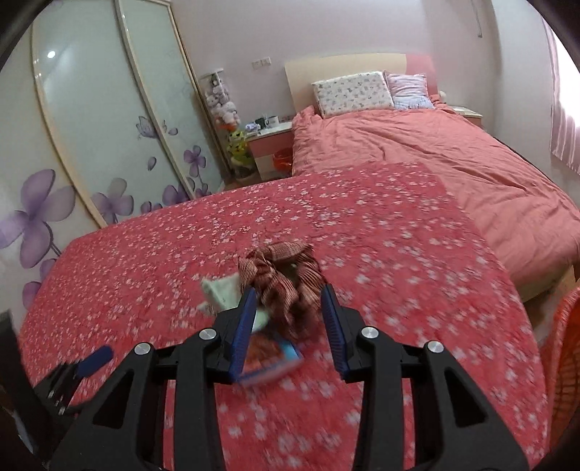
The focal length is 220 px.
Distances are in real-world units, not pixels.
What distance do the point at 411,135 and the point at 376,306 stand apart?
130.4 cm

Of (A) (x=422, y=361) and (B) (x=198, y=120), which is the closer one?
(A) (x=422, y=361)

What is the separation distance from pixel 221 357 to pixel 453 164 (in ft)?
3.60

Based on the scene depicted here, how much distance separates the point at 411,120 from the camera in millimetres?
1270

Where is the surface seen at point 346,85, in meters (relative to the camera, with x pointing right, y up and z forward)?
(0.466, 1.262, 1.517)

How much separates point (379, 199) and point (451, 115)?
1.79 m

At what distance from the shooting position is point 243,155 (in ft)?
6.64

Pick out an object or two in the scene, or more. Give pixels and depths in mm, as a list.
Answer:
- brown checked cloth (286, 283): 160 mm
- shiny blue packet (276, 366): 144 mm

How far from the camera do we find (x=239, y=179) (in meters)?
2.18

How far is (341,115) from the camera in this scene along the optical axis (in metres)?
1.57

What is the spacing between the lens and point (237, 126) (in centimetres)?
187.3

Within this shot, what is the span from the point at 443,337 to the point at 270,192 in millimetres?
327

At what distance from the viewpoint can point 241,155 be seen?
202.2cm

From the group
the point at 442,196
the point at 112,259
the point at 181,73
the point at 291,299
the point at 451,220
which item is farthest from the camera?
the point at 181,73

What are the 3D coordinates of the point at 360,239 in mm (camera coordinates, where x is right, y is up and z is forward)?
(80, -3, 247)

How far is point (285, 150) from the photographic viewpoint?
5.888ft

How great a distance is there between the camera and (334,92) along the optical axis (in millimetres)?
1548
